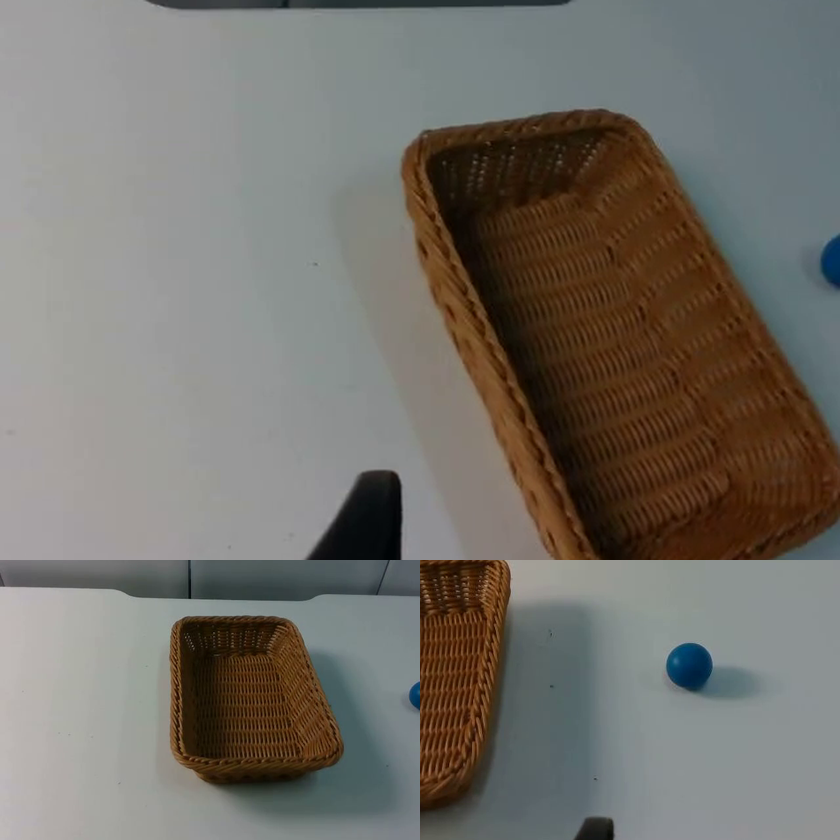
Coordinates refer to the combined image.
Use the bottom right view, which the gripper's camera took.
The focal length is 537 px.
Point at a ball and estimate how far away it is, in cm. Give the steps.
Pixel: (689, 665)
Edges: (666, 658), (711, 673)
Apparent size = √((711 - 666)² + (673 - 658)²) = 47 px
Actual size ≈ 4.5 cm
Distance = focal length · actual size / apparent size = 537 · 4.5 / 47 = 51.4 cm
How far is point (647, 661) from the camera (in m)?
0.565
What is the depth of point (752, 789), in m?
0.457
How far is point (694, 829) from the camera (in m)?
0.434
